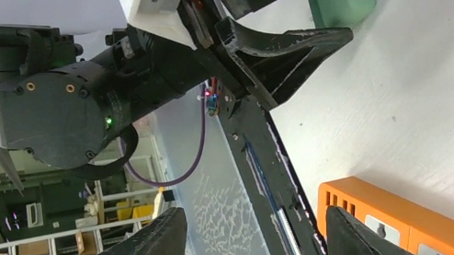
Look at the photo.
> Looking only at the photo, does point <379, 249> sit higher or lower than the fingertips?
Lower.
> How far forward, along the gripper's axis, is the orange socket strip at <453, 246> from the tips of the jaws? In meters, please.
0.028 meters.
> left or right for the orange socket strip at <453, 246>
Right.
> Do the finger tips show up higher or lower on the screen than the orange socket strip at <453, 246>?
Higher.
